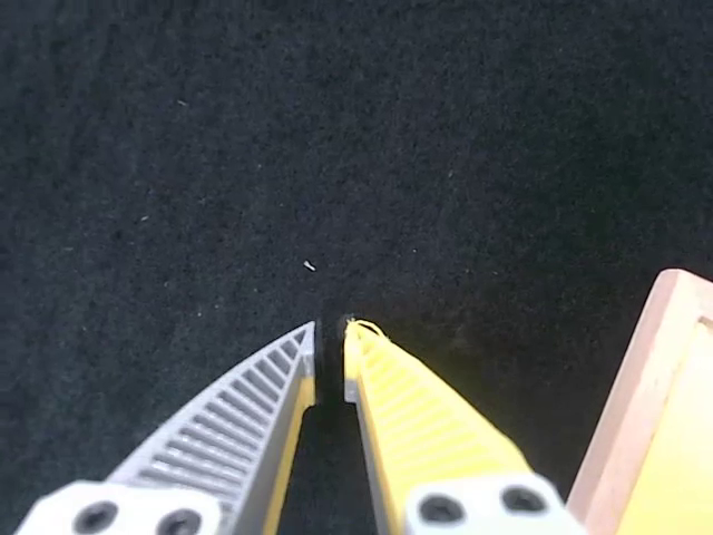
### What is the depth value of the surface at (99, 211)? Measure in meters.
roughly 0.134 m

### Quick one: depth of the surface at (45, 485)? Measure in meters.
roughly 0.131 m

### Work out how far the surface at (552, 429) is from the camera's viewpoint. Measure in meters.
roughly 0.139 m

### If I'm looking through this camera, how far away is the surface at (159, 32)? Measure in meters.
roughly 0.136 m

### Judging from the image, how far is the surface at (99, 211) from the surface at (159, 32)? Measure in meters.
roughly 0.050 m

